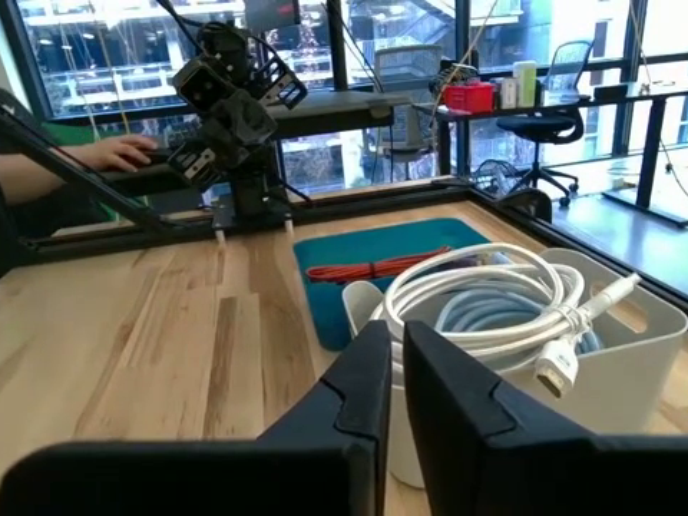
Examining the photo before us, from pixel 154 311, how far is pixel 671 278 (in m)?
2.393

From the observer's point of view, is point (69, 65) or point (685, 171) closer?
point (69, 65)

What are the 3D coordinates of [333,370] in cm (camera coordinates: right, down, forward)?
(-0.2, 1.9, 7.8)

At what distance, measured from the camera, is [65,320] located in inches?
20.49

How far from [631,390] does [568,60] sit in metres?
3.676

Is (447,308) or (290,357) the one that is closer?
(447,308)

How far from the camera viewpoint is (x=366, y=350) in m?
0.087

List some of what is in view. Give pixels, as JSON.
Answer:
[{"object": "coiled white cable", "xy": [498, 308]}]

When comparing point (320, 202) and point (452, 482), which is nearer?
point (452, 482)

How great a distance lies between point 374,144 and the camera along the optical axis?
337.6 cm

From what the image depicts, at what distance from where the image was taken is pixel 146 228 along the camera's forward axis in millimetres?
712

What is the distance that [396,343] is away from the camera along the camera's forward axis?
10.33 inches

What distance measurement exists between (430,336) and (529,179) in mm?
3591

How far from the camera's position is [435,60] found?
3.186 m

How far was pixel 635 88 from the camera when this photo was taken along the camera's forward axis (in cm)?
247.1

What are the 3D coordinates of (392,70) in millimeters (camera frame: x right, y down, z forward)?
(347, -1346, 3335)

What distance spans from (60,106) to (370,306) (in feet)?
11.819

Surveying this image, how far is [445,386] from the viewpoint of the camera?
72 mm
